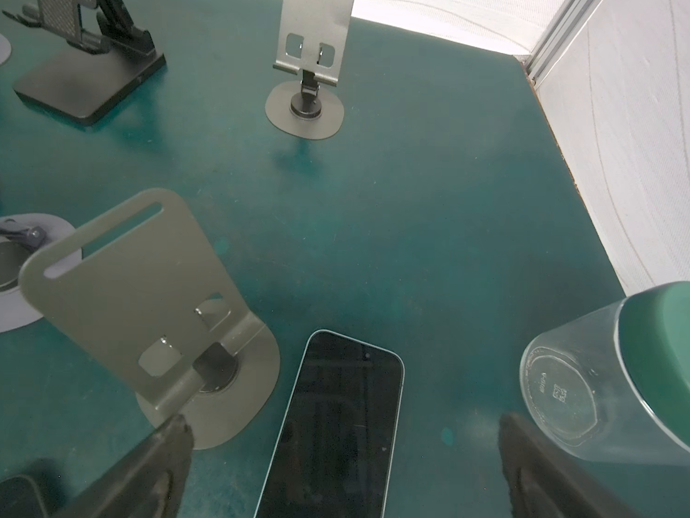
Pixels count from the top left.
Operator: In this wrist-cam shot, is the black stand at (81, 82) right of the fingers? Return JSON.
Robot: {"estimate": false}
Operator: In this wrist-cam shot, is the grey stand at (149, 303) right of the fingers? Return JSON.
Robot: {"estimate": false}
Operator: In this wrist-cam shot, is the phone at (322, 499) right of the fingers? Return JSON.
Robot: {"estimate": false}
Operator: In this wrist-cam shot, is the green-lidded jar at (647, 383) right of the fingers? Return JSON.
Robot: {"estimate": true}
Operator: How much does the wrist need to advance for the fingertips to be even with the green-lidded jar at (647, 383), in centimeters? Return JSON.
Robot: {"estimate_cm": 4.8}
